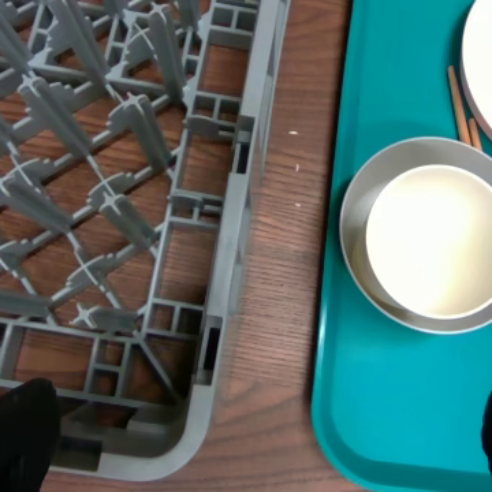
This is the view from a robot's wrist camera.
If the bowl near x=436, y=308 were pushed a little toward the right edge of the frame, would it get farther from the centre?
yes
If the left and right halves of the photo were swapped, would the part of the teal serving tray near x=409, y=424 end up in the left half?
yes
